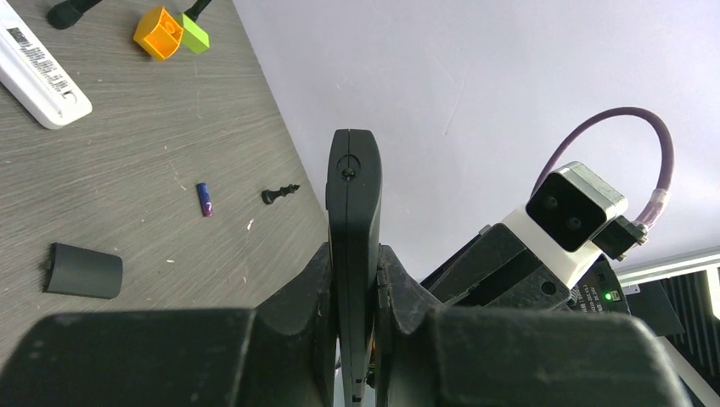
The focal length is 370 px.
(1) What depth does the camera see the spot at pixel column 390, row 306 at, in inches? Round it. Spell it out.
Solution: three inches
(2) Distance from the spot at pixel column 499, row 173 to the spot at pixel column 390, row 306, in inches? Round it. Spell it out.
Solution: thirty inches
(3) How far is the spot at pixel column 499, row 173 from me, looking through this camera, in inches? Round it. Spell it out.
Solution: thirty-one inches
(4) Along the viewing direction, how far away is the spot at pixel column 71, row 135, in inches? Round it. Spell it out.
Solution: thirteen inches
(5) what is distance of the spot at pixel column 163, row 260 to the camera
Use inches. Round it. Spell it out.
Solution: fifteen inches
